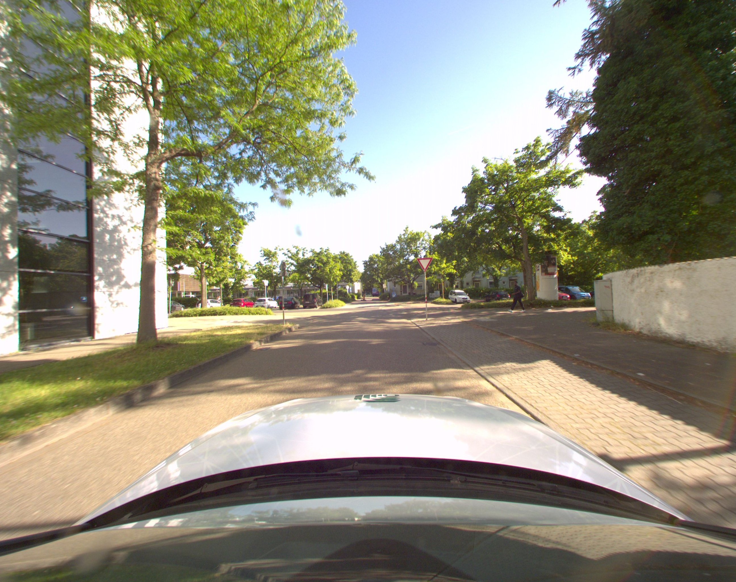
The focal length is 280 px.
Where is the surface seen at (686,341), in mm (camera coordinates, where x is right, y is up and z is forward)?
(6560, -1079, 5772)

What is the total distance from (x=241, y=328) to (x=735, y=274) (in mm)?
14796

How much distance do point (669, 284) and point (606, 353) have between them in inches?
98.8

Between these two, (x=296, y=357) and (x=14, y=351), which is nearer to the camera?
(x=296, y=357)

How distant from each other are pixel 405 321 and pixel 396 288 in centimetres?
3788

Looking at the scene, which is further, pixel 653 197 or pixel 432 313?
pixel 432 313

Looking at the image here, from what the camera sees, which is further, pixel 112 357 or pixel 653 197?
pixel 653 197

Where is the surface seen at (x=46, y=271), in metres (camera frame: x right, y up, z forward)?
(-10.31, 0.56, 8.68)

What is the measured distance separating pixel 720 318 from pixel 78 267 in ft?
210

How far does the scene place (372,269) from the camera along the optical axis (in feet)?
240

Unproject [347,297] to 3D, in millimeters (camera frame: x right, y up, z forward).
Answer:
(-4178, -1397, 45828)

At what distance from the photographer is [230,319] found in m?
17.2

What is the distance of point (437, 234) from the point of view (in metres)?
42.9

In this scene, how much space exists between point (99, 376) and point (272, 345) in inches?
163

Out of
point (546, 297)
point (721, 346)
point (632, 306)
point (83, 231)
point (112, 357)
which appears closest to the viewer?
point (721, 346)

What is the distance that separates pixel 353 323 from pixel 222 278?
86.4 feet

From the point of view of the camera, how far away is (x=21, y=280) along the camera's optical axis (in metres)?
8.05

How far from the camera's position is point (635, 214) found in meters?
8.20

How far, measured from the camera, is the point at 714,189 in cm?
794

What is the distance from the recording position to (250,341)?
864 centimetres

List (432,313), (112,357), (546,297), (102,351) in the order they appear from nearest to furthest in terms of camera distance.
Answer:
(112,357), (102,351), (432,313), (546,297)

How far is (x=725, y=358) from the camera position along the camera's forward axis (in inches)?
185

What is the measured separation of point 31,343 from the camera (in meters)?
7.80
